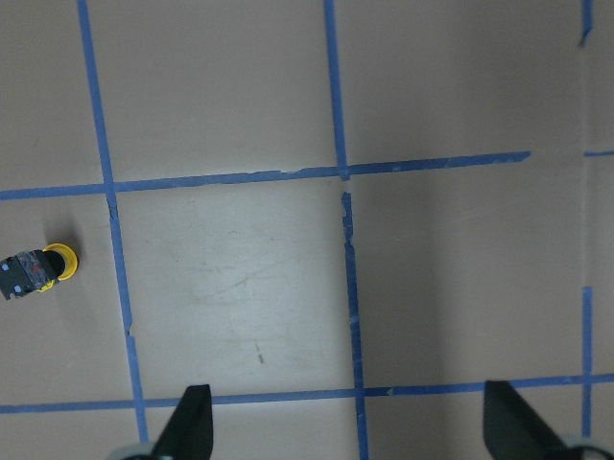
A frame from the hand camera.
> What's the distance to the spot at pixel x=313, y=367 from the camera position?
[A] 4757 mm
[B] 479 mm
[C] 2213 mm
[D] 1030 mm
B
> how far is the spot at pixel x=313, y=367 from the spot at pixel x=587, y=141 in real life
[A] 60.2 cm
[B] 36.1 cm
B
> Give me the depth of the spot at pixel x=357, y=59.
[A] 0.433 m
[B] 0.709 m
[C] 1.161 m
A
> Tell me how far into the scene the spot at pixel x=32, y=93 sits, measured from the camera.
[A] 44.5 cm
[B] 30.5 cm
A
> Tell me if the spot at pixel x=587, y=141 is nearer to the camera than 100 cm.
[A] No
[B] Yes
B
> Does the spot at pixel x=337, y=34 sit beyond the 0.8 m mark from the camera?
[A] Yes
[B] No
B
